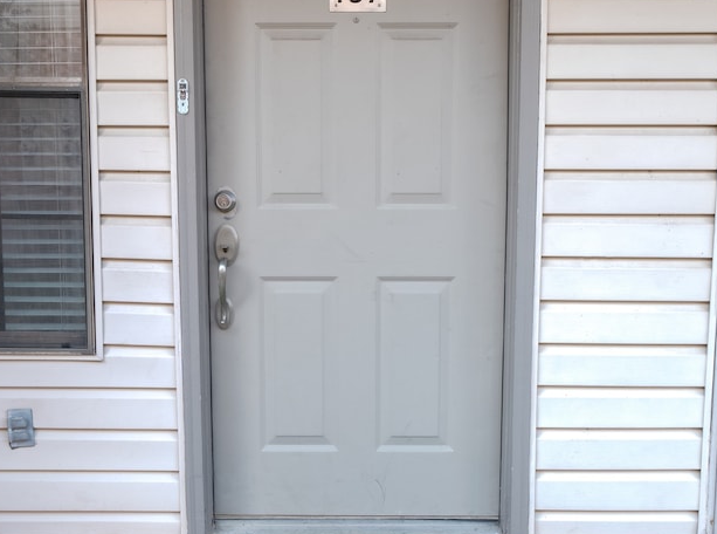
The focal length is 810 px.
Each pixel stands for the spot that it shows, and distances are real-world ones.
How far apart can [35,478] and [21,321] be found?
0.49 m

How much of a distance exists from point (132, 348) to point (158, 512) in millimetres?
520

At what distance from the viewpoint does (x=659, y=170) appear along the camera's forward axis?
93.3 inches

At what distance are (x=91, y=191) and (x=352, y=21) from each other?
92 cm

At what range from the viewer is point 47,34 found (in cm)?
235

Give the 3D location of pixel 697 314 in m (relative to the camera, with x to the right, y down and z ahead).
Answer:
(1.01, 0.14, 2.44)

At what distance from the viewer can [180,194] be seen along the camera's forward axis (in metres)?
2.38

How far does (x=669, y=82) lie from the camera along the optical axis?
2.33m

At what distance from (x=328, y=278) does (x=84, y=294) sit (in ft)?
2.42

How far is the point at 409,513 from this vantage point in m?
2.64

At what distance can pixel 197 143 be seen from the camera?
237 centimetres

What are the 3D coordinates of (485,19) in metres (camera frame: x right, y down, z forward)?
(0.38, -0.73, 2.40)

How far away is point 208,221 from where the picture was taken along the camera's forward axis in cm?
249

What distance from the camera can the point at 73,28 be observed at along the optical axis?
235 cm

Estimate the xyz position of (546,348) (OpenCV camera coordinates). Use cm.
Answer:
(57, 24, 247)

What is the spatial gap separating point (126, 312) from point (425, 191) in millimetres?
972

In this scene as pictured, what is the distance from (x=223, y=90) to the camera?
2.43 m

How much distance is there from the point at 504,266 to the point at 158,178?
107 cm
